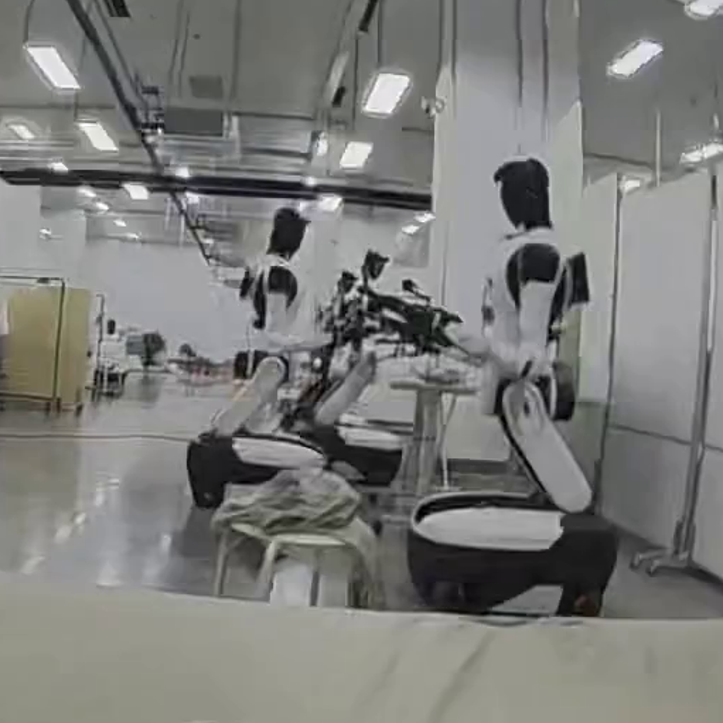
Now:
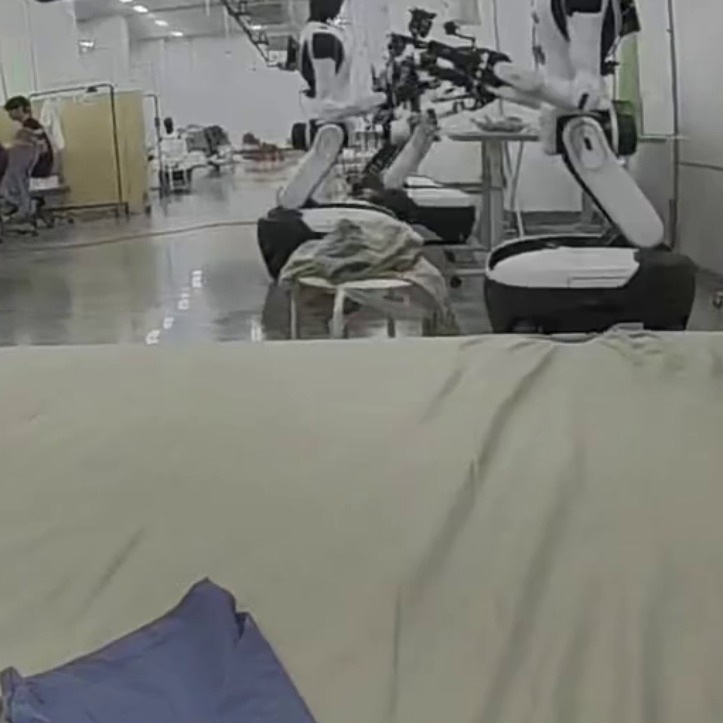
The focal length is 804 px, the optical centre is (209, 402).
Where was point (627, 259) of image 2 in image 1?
[553, 523]
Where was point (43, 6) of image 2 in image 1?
[10, 188]
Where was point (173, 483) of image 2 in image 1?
out of view
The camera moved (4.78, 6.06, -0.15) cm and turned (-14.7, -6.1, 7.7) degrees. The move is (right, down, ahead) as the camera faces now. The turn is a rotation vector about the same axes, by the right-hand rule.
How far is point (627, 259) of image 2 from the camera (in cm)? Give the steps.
In image 1: (553, 523)
Lens distortion: too large to triangulate
Depth by eye ≈ 233.2 cm
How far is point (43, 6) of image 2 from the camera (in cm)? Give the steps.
In image 1: (10, 188)
Lens distortion: too large to triangulate
Depth by eye ≈ 769.8 cm
